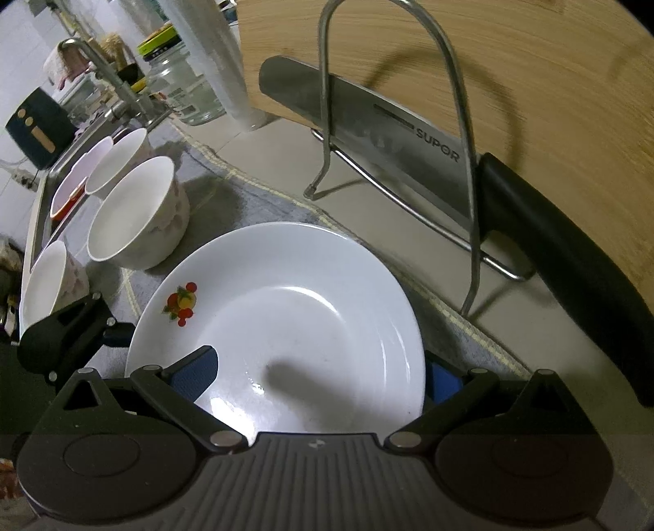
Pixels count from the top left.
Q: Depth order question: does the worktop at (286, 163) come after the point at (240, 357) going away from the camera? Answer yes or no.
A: yes
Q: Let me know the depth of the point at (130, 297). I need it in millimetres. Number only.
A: 238
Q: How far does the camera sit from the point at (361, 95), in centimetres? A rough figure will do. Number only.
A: 12
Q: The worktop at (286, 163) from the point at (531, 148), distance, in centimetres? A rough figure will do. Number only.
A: 21
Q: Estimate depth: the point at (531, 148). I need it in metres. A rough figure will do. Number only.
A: 0.09
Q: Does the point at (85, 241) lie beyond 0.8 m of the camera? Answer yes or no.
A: no
